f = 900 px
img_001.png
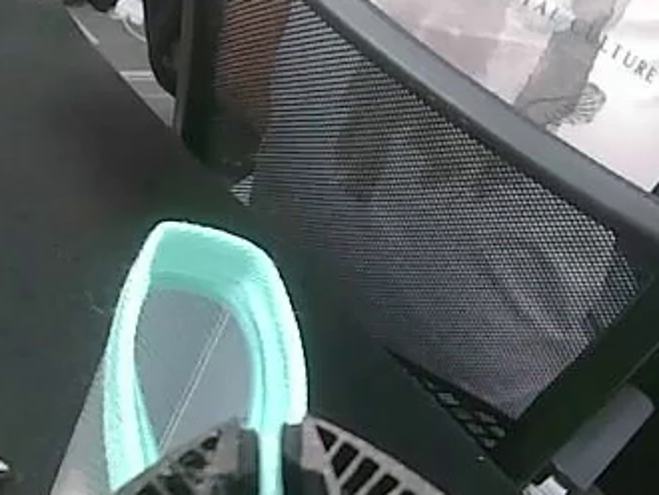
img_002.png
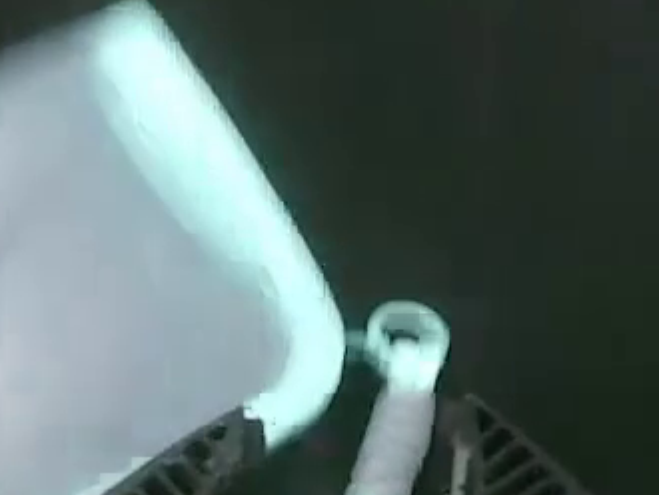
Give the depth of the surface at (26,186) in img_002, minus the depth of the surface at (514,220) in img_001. -39 cm
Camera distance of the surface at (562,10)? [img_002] 32 cm
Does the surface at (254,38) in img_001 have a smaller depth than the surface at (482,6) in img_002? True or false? false
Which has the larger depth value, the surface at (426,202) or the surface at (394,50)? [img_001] the surface at (426,202)
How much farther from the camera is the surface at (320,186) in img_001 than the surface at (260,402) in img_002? 50 cm
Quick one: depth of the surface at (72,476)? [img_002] 23 cm
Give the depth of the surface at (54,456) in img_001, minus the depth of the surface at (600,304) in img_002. 14 cm
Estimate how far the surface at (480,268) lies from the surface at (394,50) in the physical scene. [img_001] 21 cm
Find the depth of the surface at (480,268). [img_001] 69 cm
